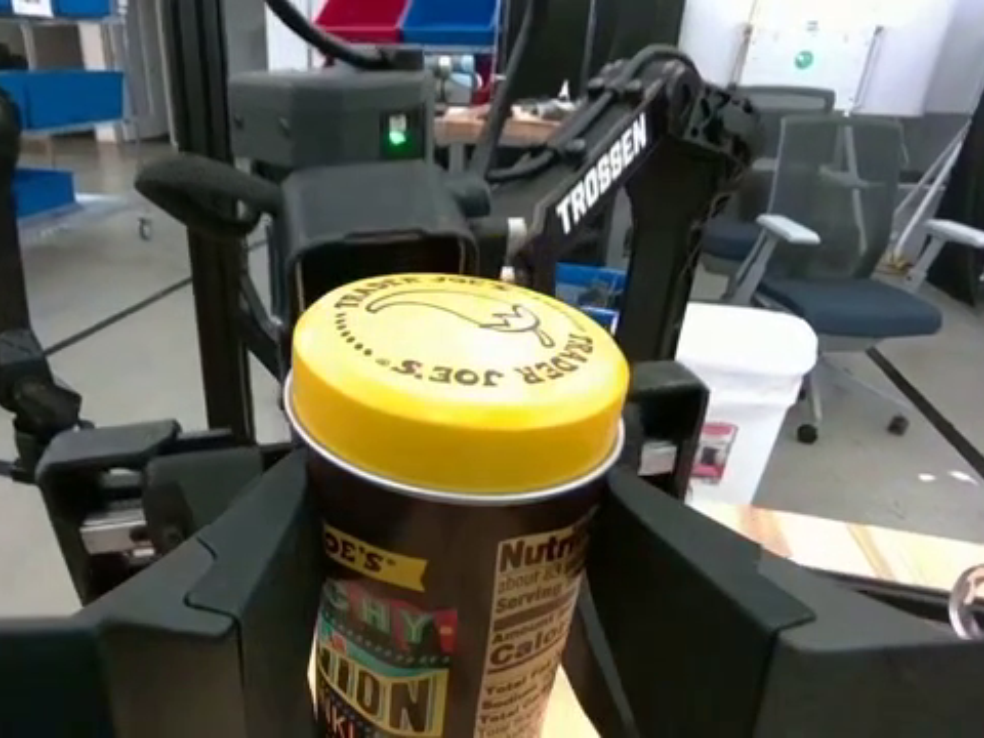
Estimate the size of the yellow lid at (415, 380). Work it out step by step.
Actual size ~ 4.2 cm
Edge pixels: (293, 371), (624, 398)
Size in the image = sqrt((624 - 293)**2 + (398 - 371)**2) = 332 px
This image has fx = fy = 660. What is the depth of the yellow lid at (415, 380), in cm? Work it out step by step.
Distance from the camera = focal length * actual size / size in the image = 660 * 4.2 / 332 = 8.3 cm
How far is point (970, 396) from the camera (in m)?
2.804
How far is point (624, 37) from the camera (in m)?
3.878
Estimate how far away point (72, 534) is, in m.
0.167
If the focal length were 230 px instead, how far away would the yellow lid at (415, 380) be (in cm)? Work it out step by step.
Distance from the camera = focal length * actual size / size in the image = 230 * 4.2 / 332 = 2.9 cm
